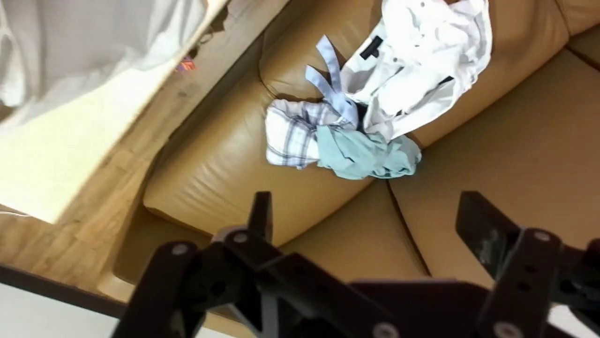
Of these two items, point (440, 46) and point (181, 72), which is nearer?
point (440, 46)

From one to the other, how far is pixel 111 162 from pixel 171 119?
0.380 m

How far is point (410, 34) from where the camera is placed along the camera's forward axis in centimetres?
66.8

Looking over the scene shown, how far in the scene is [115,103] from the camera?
836mm

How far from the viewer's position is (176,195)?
103.9cm

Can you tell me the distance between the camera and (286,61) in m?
0.805

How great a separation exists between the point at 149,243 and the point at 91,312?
1.357 m

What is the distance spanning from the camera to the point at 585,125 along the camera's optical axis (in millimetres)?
755

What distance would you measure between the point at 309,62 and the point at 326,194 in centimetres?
44.9

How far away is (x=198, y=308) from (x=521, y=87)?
101.8 centimetres

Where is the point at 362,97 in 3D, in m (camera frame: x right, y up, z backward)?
(0.132, 0.158, -0.757)

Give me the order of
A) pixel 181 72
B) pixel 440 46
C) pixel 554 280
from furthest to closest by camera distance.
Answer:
pixel 181 72 > pixel 440 46 > pixel 554 280

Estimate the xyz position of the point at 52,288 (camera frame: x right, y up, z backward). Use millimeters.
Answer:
(-1399, -662, -1931)

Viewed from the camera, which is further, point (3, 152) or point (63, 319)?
point (63, 319)

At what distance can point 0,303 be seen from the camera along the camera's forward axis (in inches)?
68.13

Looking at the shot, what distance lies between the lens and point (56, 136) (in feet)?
2.891

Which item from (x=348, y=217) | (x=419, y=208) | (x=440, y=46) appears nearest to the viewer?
(x=440, y=46)

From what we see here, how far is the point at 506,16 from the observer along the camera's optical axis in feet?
2.425

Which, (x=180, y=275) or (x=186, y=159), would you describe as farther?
(x=186, y=159)

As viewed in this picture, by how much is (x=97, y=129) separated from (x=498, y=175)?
1011 millimetres

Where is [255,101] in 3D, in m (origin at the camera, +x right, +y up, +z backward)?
(-0.118, 0.172, -0.866)

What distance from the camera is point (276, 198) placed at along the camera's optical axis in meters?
1.073

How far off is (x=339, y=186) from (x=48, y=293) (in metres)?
1.834
